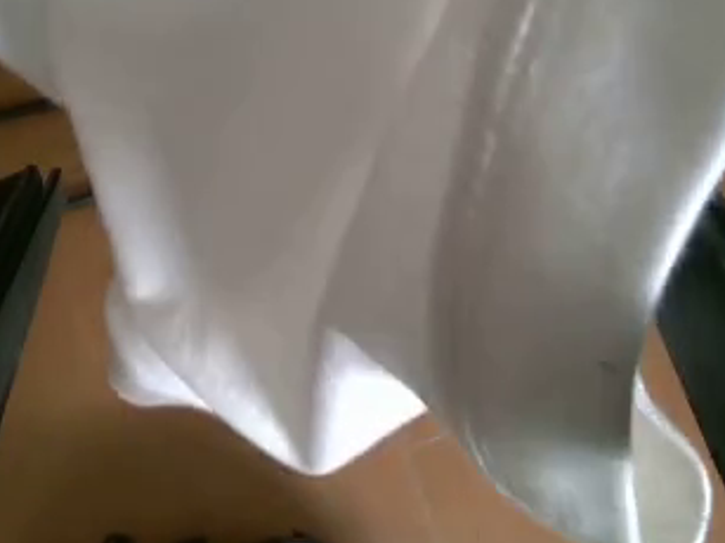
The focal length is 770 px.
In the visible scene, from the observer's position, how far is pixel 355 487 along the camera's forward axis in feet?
3.77

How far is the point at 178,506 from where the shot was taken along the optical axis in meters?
1.06

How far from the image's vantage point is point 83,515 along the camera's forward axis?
1023 millimetres

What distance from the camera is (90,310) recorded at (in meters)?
1.08

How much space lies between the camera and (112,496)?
1.04 metres

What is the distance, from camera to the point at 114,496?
104.1 centimetres

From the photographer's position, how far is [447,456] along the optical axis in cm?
120.0

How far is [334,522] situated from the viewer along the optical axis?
1.13 meters
